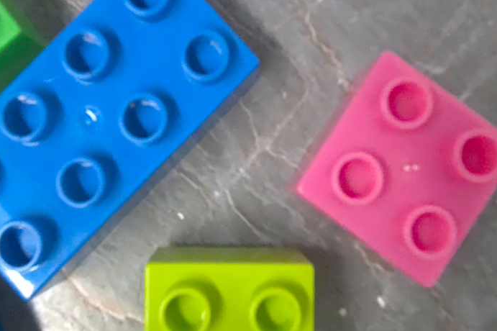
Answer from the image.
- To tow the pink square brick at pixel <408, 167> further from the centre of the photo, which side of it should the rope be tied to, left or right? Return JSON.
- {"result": "right"}
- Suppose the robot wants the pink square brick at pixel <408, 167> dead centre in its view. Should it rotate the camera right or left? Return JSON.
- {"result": "right"}
